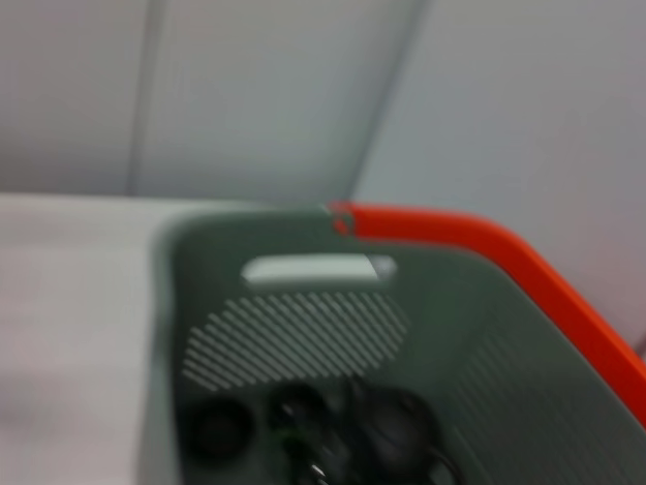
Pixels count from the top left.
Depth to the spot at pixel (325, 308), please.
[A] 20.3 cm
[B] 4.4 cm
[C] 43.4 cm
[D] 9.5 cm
[C]
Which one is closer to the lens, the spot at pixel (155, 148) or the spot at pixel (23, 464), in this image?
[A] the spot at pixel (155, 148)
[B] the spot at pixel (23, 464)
[B]
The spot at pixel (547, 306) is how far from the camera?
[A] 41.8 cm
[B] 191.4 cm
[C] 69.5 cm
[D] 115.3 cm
[A]
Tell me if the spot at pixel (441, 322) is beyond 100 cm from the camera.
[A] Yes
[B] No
[B]
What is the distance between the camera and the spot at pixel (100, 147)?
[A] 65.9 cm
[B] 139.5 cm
[A]
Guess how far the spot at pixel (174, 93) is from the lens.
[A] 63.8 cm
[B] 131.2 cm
[A]
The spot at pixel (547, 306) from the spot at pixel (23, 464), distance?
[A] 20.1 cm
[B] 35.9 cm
[B]
